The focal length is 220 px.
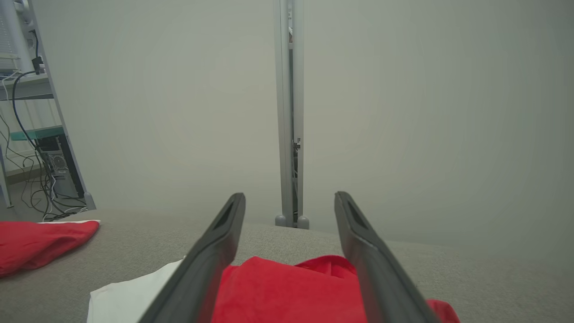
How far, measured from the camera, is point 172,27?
24.92 inches

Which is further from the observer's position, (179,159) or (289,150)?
(179,159)

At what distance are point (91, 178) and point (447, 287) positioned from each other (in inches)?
49.67

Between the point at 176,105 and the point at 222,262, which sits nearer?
the point at 222,262

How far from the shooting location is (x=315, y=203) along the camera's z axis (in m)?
0.697

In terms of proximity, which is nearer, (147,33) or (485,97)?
(485,97)

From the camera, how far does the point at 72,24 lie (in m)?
0.722

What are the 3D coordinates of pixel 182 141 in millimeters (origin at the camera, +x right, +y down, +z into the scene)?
(-354, -126, 751)

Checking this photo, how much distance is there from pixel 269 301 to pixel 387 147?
502 mm

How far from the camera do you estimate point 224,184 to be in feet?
2.487

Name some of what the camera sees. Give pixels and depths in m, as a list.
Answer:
- garment [287,286]: 0.231 m

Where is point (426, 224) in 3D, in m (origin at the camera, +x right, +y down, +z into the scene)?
(0.387, 0.126, 0.609)

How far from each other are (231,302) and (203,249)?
175 mm

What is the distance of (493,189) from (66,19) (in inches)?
55.92

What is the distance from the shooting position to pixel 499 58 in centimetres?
45.1

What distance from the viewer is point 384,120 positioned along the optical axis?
0.561 m

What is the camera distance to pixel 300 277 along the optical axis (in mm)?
242

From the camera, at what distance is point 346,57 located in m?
0.543
